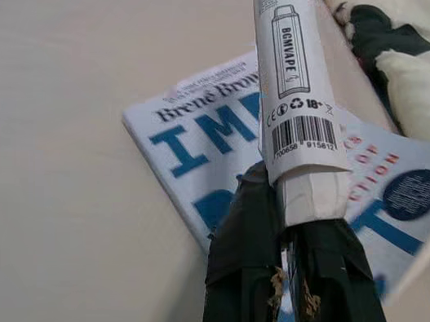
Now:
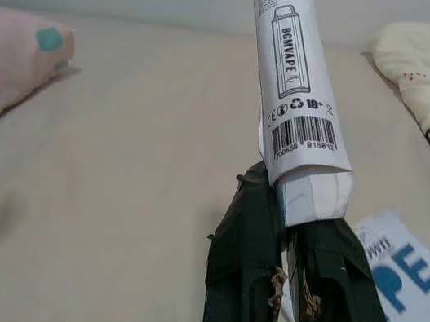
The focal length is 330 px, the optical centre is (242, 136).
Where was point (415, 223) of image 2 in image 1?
hidden
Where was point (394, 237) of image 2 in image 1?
hidden
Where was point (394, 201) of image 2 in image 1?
hidden
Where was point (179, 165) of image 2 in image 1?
out of view
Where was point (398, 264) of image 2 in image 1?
hidden
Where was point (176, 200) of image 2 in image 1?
[8, 18]
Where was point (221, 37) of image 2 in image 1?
out of view
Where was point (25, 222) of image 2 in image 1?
out of view
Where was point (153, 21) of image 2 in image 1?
out of view
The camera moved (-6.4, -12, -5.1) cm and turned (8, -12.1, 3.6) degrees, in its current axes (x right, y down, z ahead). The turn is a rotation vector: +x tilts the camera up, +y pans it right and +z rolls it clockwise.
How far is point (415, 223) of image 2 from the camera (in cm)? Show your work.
Match in image 1: hidden, so can't triangulate
Estimated depth: about 35.9 cm
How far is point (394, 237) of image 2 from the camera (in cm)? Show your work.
Match in image 1: hidden, so can't triangulate
Estimated depth: about 30.6 cm
